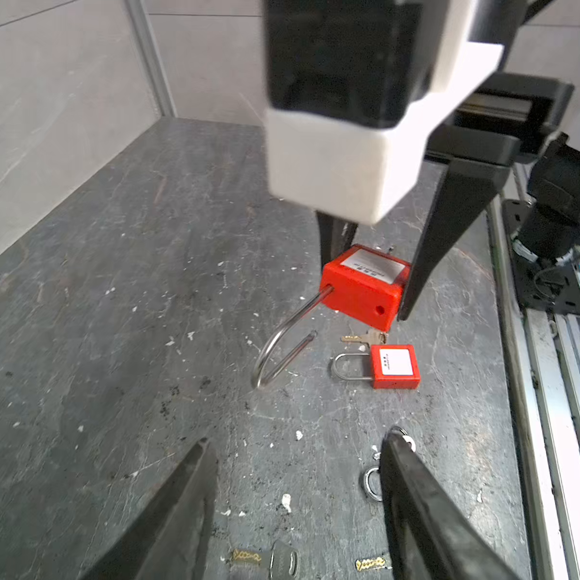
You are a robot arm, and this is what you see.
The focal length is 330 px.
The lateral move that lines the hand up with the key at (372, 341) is 0.088 m to the right.
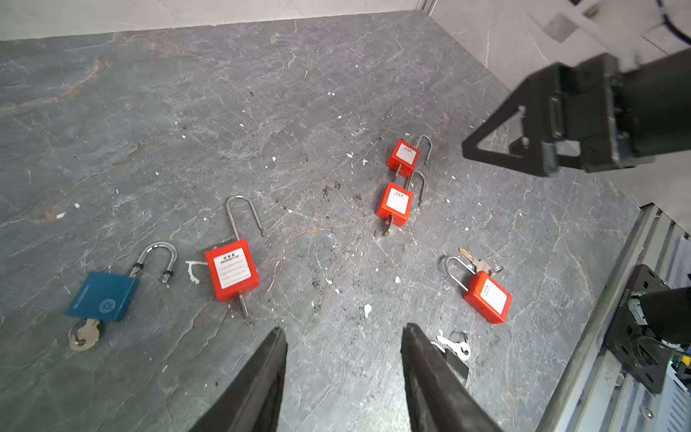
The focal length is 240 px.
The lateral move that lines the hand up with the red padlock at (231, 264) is 0.108 m to the left.
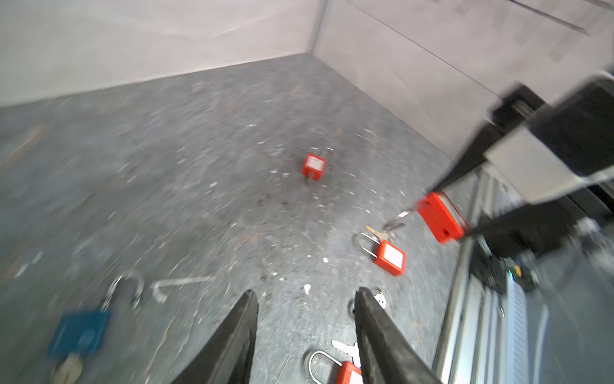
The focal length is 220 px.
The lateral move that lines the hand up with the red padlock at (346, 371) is 0.048 m to the right.
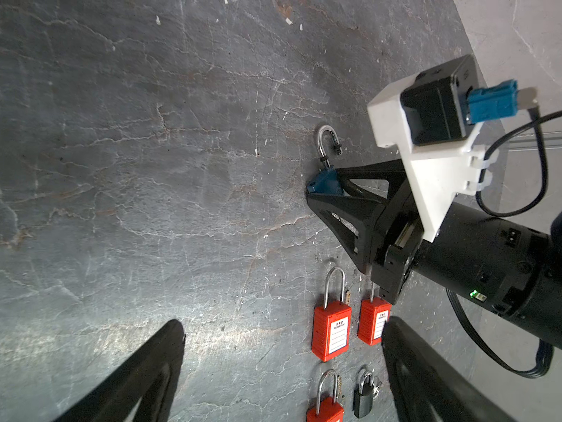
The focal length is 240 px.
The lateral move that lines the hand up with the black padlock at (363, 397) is 0.104 m to the right.
